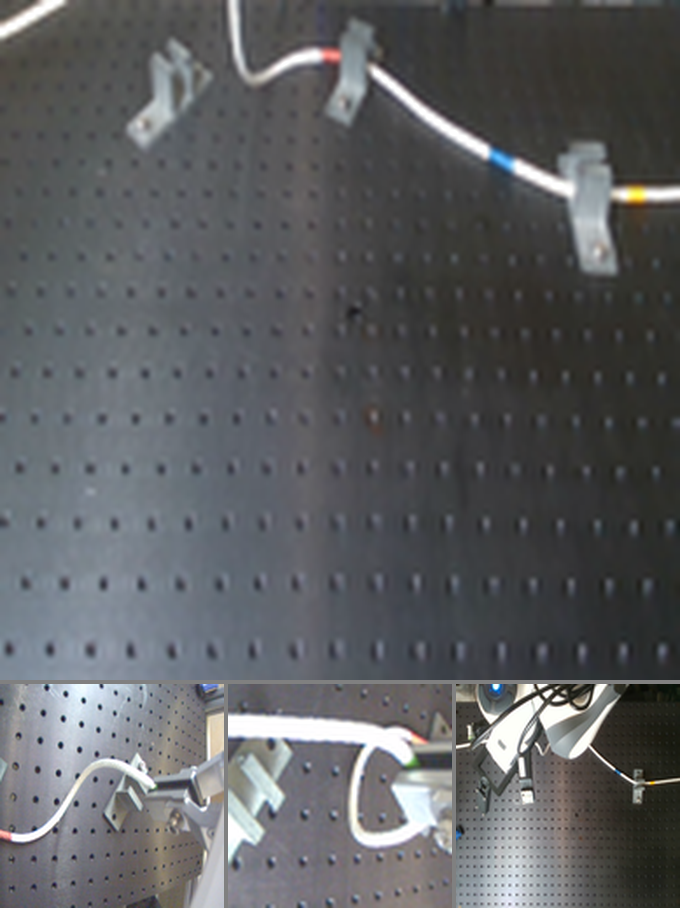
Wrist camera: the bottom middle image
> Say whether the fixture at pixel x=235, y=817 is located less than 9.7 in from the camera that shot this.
Yes.
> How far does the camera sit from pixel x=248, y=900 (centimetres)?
Approximately 21.1 cm.
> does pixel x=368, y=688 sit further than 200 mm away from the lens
Yes.
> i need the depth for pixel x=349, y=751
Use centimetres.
Approximately 25.9 cm.
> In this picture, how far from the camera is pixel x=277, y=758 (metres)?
Approximately 0.219 m.
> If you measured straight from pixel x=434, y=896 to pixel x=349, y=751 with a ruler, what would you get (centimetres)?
Approximately 15.0 cm.
